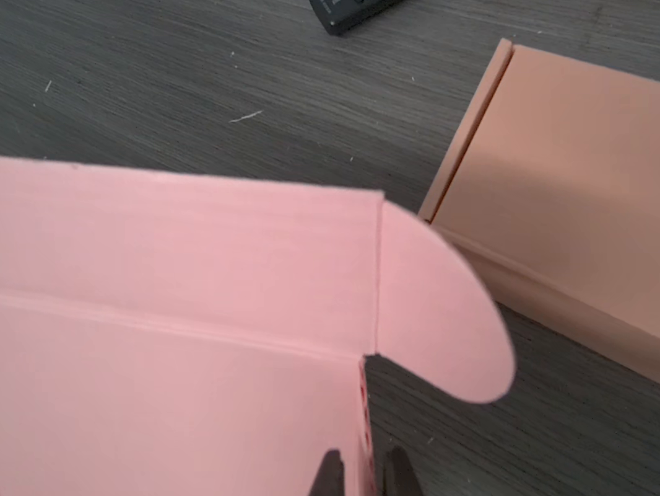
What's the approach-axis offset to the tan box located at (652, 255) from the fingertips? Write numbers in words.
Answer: Seven centimetres
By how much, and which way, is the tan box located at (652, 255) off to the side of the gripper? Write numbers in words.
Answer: Right by eleven centimetres
